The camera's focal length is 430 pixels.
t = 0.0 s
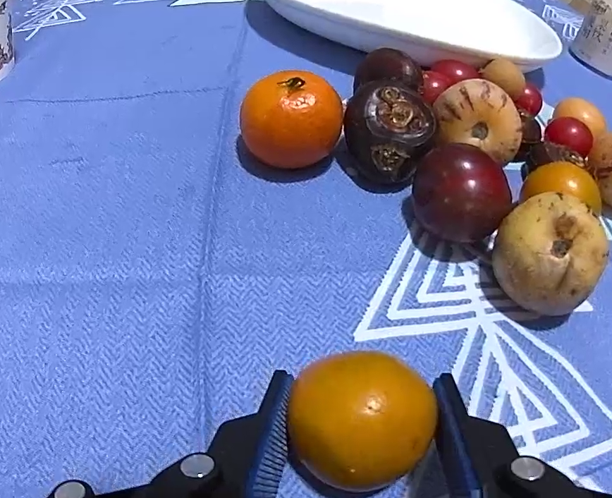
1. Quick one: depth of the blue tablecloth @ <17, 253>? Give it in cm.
About 15cm.
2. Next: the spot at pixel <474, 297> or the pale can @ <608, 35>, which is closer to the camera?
The spot at pixel <474, 297>.
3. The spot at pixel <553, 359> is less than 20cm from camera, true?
Yes.
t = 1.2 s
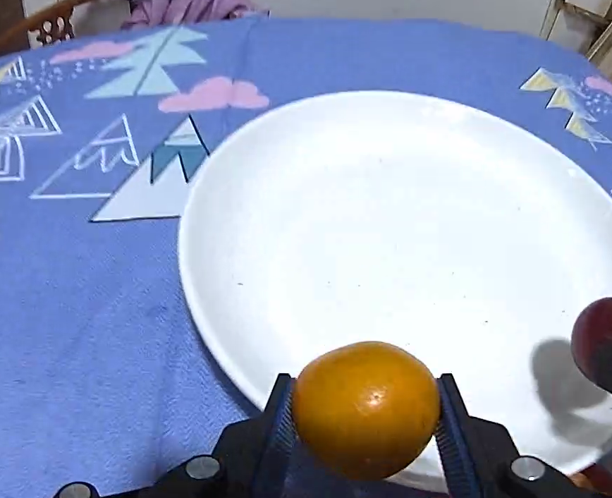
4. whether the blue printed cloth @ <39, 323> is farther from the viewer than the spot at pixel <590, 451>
Yes.
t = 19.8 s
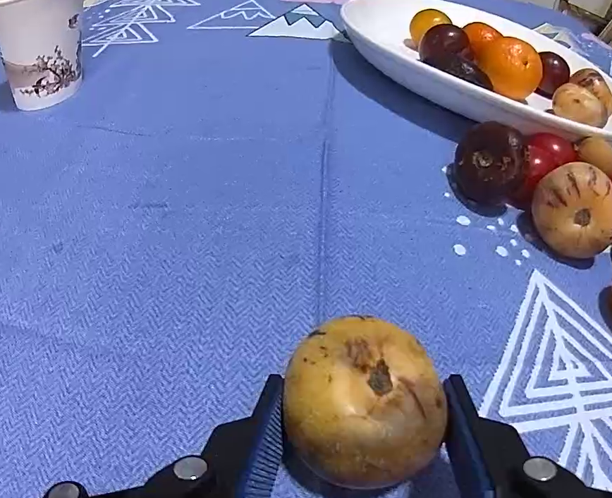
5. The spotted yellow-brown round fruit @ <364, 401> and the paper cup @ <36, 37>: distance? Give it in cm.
About 27cm.
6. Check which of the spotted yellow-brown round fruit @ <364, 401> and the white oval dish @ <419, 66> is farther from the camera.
The white oval dish.
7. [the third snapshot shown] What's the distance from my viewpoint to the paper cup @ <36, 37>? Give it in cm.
About 21cm.
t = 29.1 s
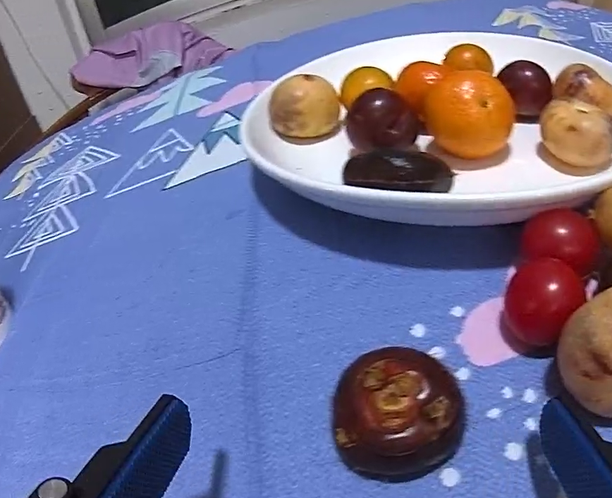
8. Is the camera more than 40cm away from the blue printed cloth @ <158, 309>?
No.
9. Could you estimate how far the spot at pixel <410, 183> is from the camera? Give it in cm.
About 16cm.
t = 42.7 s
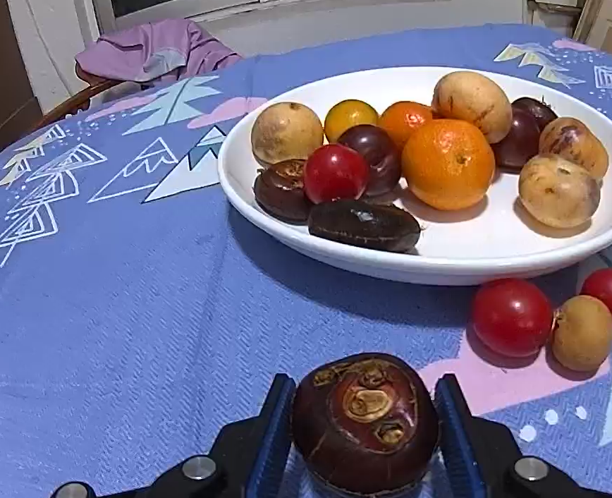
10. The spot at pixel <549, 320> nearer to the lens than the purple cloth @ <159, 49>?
Yes.
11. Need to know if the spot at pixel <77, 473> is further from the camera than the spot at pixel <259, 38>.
No.
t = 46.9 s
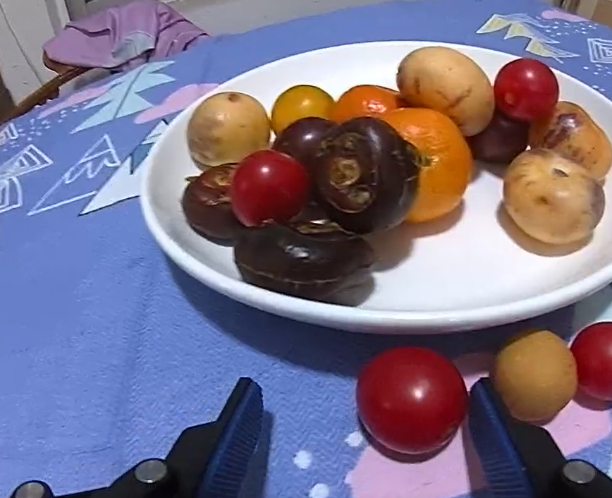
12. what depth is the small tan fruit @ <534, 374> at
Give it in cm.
About 11cm.
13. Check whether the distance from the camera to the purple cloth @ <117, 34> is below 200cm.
Yes.
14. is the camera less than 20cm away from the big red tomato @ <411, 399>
Yes.
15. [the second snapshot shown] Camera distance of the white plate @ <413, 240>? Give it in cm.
About 23cm.
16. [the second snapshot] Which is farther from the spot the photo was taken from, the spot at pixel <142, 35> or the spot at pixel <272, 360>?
The spot at pixel <142, 35>.
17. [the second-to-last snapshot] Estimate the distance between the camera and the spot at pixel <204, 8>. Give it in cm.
About 125cm.
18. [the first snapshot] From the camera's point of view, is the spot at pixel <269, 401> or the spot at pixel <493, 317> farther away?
The spot at pixel <493, 317>.
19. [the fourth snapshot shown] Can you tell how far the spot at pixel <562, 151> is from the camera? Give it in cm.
About 18cm.
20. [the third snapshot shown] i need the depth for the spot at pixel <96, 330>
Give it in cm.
About 14cm.
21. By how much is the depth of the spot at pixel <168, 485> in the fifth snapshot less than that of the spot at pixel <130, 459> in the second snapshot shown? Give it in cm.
8cm.
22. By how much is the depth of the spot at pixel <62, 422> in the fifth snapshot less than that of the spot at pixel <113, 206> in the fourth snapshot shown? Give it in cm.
14cm.
